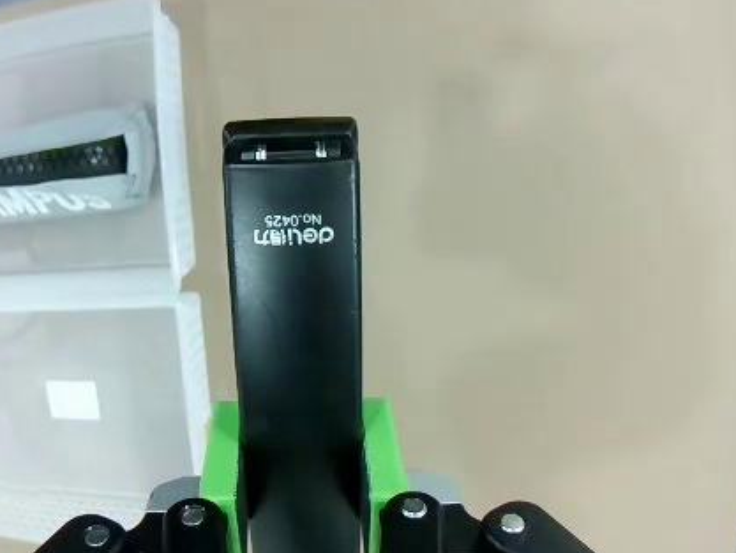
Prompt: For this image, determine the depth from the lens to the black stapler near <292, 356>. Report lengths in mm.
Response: 121 mm

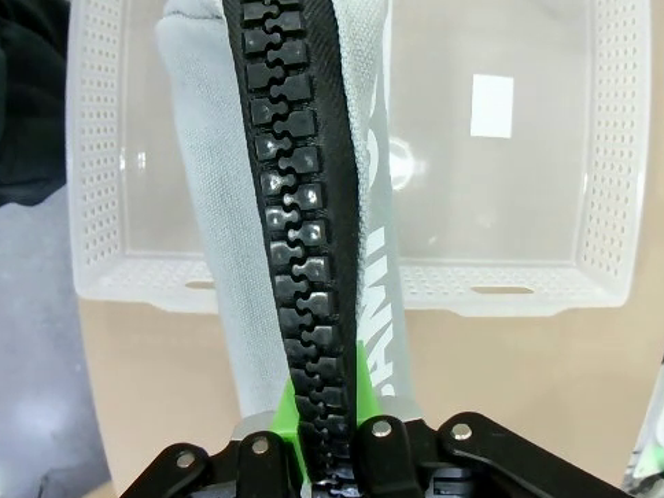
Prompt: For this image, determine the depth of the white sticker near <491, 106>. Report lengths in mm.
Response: 383 mm

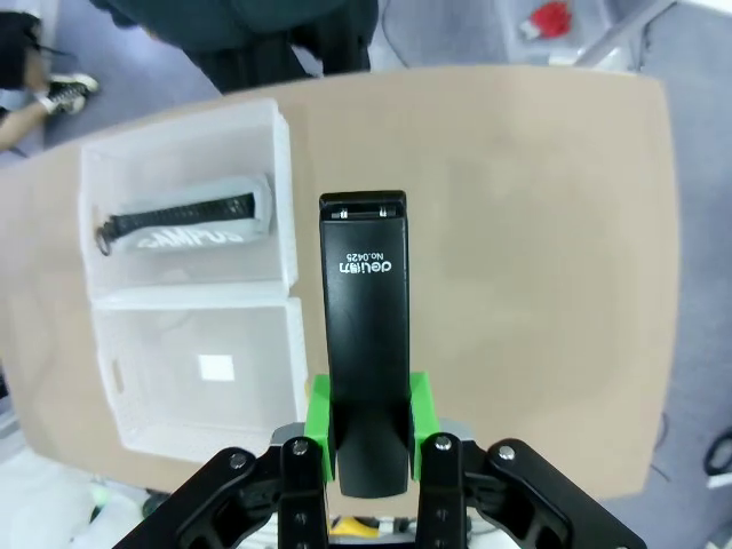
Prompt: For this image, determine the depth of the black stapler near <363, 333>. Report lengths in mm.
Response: 121 mm

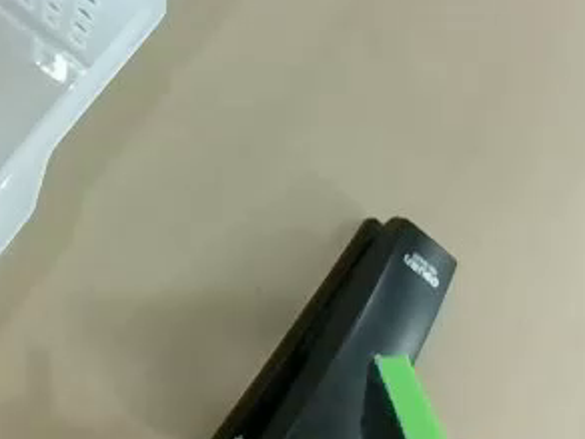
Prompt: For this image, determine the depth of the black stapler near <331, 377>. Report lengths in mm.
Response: 229 mm

